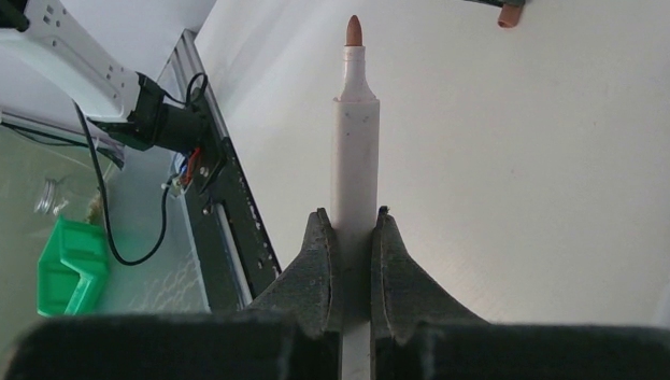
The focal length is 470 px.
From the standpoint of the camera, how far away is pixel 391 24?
437 mm

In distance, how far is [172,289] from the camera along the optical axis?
648mm

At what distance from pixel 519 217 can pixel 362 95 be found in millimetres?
215

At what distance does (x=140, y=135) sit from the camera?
0.616 meters

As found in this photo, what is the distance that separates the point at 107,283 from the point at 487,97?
771mm

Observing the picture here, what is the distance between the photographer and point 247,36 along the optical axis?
0.677 metres

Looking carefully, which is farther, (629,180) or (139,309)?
(139,309)

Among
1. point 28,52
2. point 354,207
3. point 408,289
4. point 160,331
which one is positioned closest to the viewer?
point 160,331

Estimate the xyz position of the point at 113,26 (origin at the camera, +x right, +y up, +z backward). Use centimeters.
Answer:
(-40.0, 29.7, -84.8)

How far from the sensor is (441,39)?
383mm

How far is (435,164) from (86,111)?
43.2cm

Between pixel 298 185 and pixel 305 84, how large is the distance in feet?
0.398

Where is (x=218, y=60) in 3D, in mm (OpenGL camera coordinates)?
(-182, 203, -732)

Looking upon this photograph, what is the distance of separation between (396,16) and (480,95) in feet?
0.470

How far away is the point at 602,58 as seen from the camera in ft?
0.898

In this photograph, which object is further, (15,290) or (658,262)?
(15,290)

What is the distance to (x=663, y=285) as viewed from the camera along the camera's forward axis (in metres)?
0.226

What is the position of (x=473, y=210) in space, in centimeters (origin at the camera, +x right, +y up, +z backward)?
(9.8, -1.4, -32.1)

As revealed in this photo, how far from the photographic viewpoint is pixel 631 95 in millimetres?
257

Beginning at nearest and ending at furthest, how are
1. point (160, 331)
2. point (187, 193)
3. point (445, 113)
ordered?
1. point (160, 331)
2. point (445, 113)
3. point (187, 193)

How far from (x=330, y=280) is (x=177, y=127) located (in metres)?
0.612

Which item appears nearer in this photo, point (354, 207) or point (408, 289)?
point (408, 289)

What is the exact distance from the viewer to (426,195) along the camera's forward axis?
35.6 centimetres
